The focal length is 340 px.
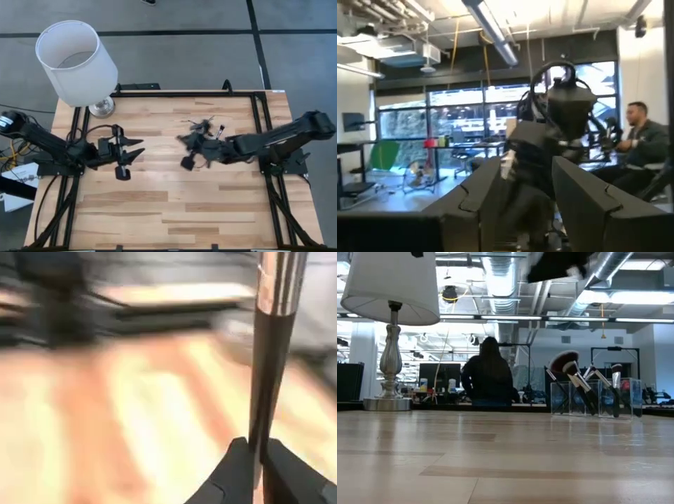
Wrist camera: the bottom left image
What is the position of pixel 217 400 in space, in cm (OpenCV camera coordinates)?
(7.1, 3.2, 47.8)

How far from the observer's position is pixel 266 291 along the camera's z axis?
67mm

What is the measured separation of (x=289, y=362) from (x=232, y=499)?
54.0cm

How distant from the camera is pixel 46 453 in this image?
39.6 centimetres

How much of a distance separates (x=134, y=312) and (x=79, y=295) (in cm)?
11.2

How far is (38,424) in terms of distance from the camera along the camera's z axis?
42.8 centimetres

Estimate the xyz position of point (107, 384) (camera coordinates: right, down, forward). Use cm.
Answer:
(-8.3, 1.0, 48.9)

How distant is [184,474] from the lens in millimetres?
381

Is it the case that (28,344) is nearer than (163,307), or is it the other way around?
(28,344)

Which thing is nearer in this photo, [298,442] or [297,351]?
[298,442]

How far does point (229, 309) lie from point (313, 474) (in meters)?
0.620

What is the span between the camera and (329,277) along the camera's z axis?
3.147 m

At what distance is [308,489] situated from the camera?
0.217 feet

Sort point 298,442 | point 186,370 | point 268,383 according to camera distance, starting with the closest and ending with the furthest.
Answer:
point 268,383 → point 298,442 → point 186,370

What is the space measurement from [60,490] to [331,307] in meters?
2.822

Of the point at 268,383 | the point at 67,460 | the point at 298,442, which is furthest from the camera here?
the point at 298,442

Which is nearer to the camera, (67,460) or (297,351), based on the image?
(67,460)

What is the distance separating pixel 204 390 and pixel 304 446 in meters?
0.164

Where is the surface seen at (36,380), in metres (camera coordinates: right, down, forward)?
(-0.173, 0.004, 0.488)

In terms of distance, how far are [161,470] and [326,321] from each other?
2490 mm

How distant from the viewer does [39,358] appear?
0.524 m

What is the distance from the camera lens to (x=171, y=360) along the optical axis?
54.2 cm

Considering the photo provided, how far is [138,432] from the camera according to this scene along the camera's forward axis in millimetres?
426
